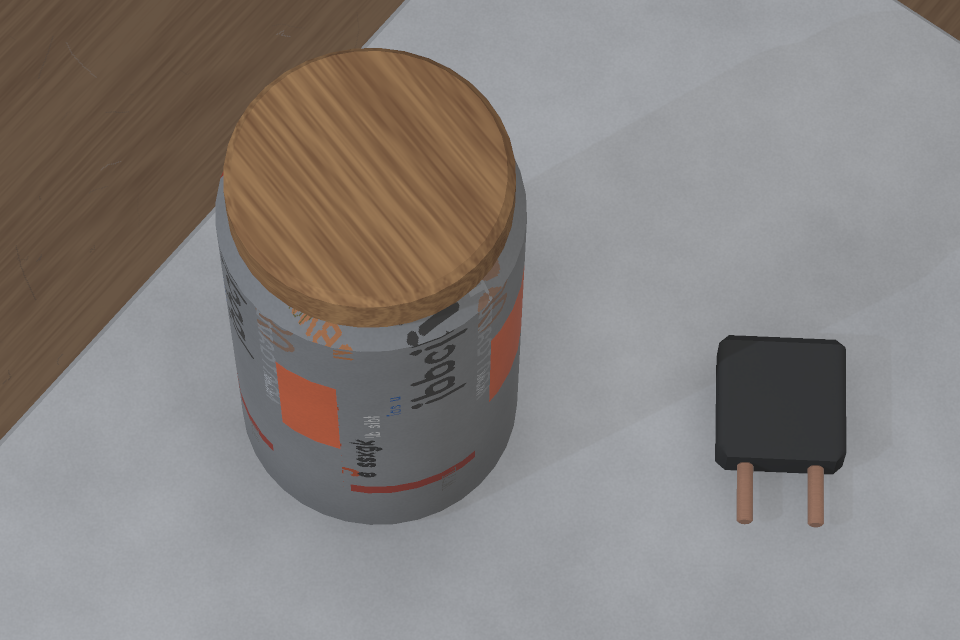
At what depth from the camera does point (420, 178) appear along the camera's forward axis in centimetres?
73.6

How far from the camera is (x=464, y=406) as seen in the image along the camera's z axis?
788 millimetres

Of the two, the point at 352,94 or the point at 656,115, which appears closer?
the point at 352,94

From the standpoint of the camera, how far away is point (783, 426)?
0.844 m

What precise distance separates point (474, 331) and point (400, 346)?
22 millimetres

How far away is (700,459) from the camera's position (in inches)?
33.70

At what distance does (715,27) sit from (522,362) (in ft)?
0.397

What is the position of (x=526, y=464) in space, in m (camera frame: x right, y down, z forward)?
(0.013, 0.039, 0.855)

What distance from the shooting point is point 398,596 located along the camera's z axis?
838mm

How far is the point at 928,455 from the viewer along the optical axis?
0.857 metres

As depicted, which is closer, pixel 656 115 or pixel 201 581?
pixel 201 581

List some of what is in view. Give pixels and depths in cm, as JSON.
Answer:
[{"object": "charger", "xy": [780, 413], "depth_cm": 84.6}]

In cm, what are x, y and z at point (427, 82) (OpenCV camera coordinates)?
(-1.2, -5.6, 74.7)

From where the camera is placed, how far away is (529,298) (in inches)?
34.48

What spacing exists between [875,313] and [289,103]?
0.209 metres

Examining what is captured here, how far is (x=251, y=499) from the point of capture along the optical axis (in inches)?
33.45

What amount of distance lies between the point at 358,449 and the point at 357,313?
75 millimetres
